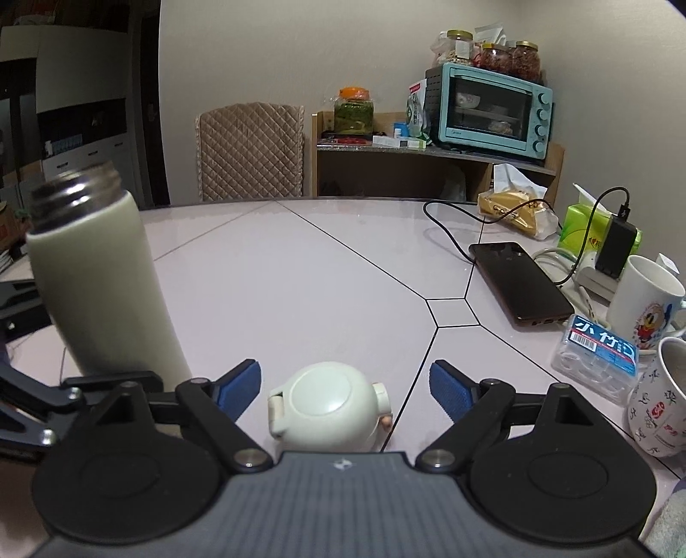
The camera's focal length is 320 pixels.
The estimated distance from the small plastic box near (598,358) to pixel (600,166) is 88.5 cm.
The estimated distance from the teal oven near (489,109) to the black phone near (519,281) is 92.8 cm.
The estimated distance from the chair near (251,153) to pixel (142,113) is 232.4 cm.
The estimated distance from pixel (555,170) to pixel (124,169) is 321.5 cm.
